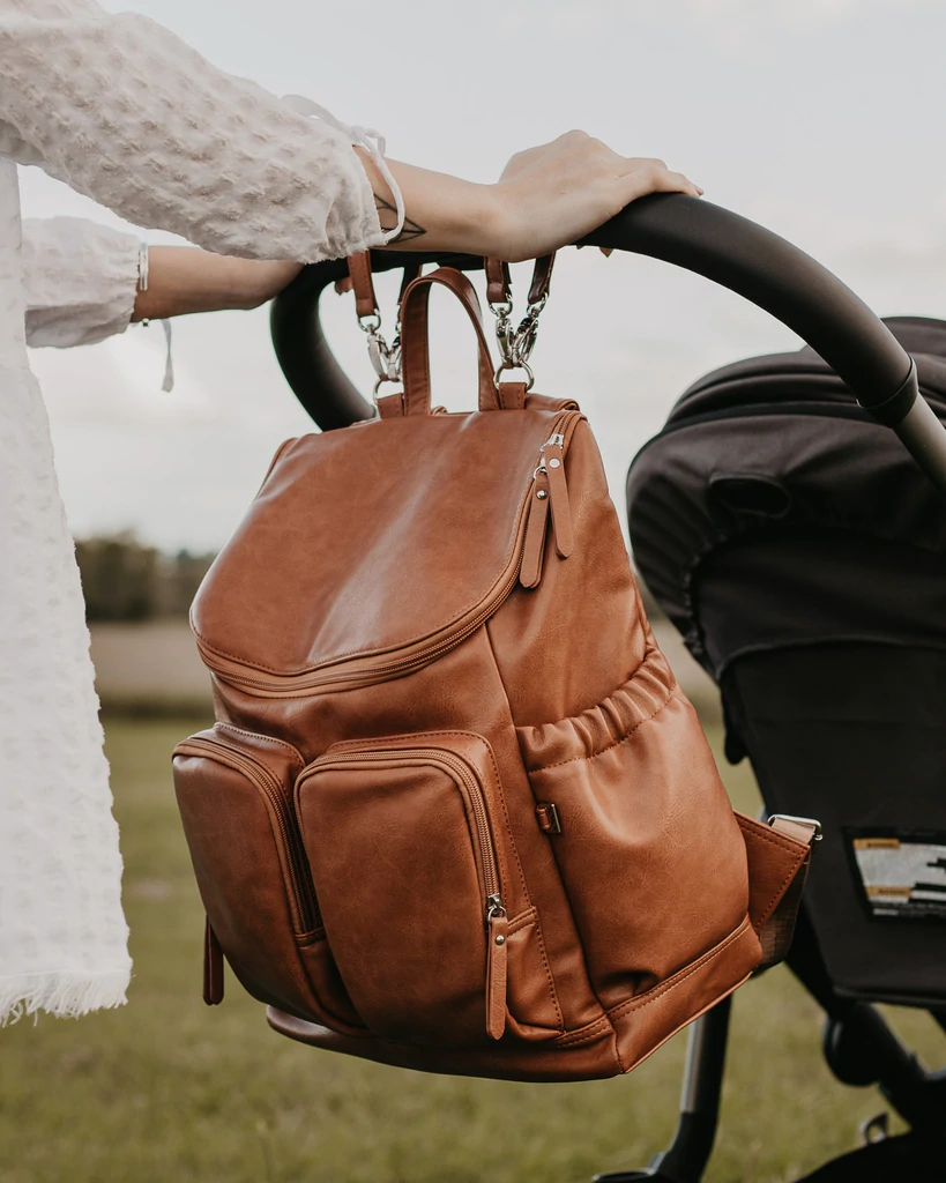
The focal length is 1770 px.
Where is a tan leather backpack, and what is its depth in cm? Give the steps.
Position in the image: (463, 751)
Edge pixels: (363, 273), (564, 1077)
Size in pixels = √((564 − 363)² + (1077 − 273)²) = 829 px
Real size ≈ 46.8 cm
Depth = focal length × real size / size in pixels = 1770 × 46.8 / 829 = 99.9 cm
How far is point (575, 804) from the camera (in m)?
0.972
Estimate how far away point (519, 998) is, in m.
0.968
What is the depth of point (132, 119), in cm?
91.9
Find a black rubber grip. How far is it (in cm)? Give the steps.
Position in the image: (668, 242)
Edge pixels: (270, 322), (857, 298)
Size in pixels = √((857 − 270)² + (322 − 298)²) = 587 px
Real size ≈ 33.1 cm
Depth = focal length × real size / size in pixels = 1770 × 33.1 / 587 = 99.8 cm
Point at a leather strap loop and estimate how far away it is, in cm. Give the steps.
Position in the image: (421, 346)
Edge pixels: (430, 411), (434, 272)
Size in pixels = √((434 − 430)² + (411 − 272)²) = 139 px
Real size ≈ 8.8 cm
Depth = focal length × real size / size in pixels = 1770 × 8.8 / 139 = 112.1 cm
